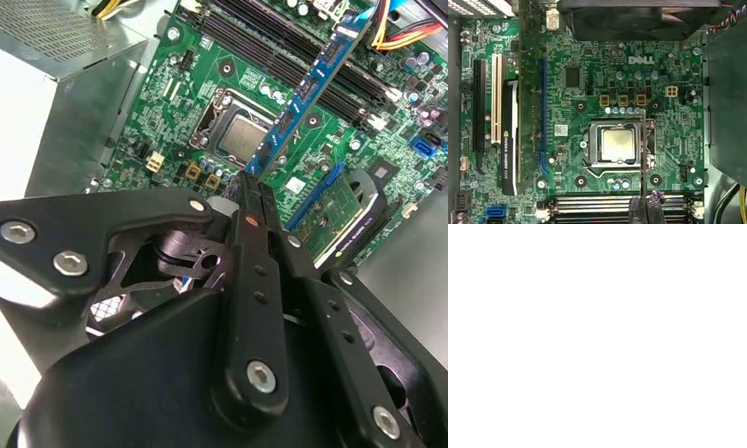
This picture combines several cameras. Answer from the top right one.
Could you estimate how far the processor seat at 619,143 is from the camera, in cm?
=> From the lens, the processor seat at 619,143 is about 29.9 cm away.
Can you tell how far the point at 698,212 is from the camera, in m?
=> The distance from the camera to the point at 698,212 is 0.288 m.
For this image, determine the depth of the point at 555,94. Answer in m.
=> From the lens, the point at 555,94 is about 0.307 m away.
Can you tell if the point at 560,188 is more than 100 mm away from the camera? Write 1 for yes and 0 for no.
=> 1
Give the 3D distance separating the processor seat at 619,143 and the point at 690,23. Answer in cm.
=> The point at 690,23 lies at a distance from the processor seat at 619,143 of about 14.0 cm.
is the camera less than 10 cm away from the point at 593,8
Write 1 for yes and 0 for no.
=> 0
